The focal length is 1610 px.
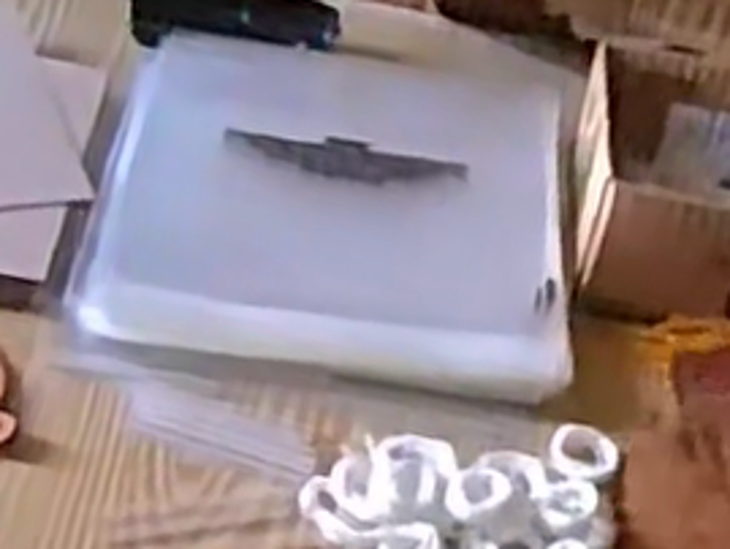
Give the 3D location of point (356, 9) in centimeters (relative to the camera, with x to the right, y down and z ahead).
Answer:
(-0.5, -14.9, 91.9)

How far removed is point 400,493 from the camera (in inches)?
25.29

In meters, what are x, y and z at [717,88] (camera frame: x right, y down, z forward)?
(0.176, -0.092, 0.823)

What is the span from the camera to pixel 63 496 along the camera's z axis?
0.63 metres

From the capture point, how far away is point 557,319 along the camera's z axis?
728 millimetres

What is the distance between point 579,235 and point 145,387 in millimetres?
222

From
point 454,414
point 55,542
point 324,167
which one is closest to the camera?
point 55,542

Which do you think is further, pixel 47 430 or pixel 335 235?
pixel 335 235

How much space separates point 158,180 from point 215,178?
2.7 cm

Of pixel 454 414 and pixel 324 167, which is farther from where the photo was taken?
pixel 324 167

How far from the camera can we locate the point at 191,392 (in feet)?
2.25

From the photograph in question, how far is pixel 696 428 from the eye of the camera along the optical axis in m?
0.70

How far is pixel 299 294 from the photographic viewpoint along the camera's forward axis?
725 mm

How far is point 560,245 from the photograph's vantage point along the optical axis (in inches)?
30.35

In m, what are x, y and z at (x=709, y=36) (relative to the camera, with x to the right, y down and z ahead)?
(0.190, -0.131, 0.915)

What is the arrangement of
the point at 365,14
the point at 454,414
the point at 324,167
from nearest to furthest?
the point at 454,414 → the point at 324,167 → the point at 365,14

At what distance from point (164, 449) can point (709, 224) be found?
0.27m

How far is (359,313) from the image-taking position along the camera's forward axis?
0.72 metres

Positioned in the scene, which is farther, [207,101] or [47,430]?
[207,101]

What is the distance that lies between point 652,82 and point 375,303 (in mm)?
195

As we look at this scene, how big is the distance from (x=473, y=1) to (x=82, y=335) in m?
0.35

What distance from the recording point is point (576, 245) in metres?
0.77

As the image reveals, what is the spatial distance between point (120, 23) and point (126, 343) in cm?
25.9
